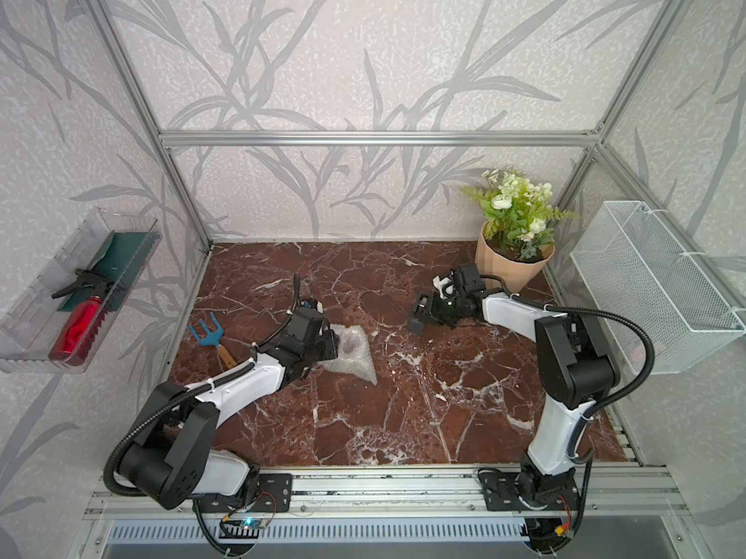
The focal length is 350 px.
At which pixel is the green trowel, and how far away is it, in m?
(117, 269), 0.727 m
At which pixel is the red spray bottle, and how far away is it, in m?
(74, 339), 0.573 m
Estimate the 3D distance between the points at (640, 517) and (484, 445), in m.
0.323
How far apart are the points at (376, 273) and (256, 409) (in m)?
0.528
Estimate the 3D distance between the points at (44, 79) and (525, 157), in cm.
112.8
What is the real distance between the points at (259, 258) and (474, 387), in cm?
77.1
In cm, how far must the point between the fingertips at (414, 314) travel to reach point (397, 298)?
11.0
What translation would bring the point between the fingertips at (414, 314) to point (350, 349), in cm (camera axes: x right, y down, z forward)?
-17.5, 7.9, -8.4
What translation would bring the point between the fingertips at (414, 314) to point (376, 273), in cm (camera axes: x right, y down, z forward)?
-9.7, -11.3, 16.0
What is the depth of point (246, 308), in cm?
105.9
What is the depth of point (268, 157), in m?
1.026
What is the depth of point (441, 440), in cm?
82.2
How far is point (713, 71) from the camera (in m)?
0.679
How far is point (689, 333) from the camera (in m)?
0.595
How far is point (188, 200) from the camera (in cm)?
110.0
